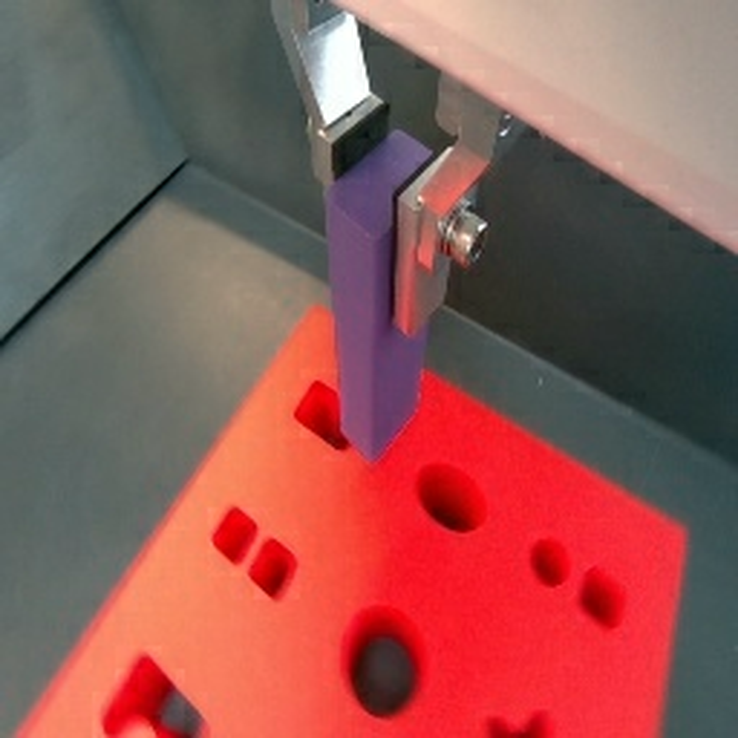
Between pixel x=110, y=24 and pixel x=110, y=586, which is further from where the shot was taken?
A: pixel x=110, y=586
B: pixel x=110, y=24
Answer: B
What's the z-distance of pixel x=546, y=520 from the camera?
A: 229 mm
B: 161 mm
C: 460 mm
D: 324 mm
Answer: A
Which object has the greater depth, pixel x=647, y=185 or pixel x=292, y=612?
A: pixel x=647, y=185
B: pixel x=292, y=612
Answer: B
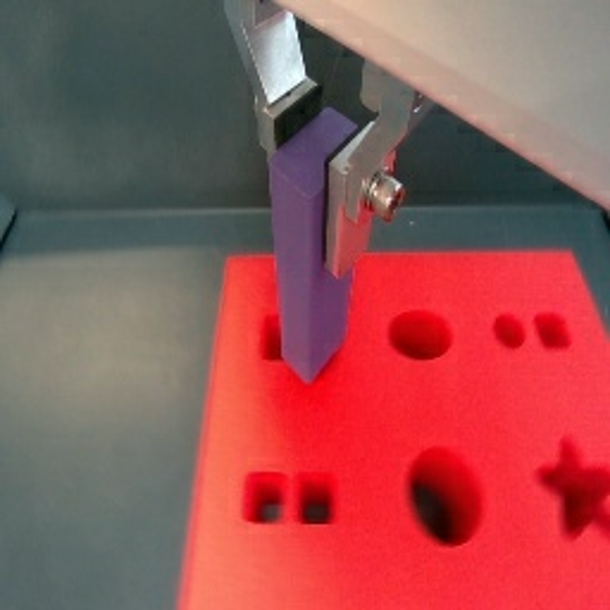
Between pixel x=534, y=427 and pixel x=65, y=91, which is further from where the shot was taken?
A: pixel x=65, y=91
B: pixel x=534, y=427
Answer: A
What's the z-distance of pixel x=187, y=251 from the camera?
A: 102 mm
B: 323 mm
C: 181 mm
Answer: B
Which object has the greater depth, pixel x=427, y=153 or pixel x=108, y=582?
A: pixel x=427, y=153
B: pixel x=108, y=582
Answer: A
